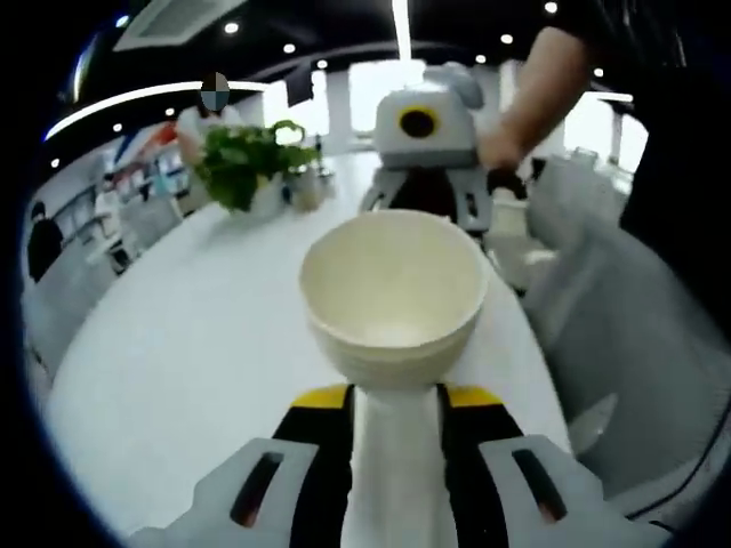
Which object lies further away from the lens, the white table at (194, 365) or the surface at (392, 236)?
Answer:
Looks like the white table at (194, 365).
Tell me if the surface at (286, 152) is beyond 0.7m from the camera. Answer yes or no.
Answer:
no
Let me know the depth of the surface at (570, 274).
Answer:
I'd estimate 23.9cm.
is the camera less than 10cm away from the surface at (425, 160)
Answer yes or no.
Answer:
no
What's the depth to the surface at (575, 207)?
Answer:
Maybe 78.9cm.
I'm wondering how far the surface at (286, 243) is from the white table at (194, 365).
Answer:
I get 31.9cm.
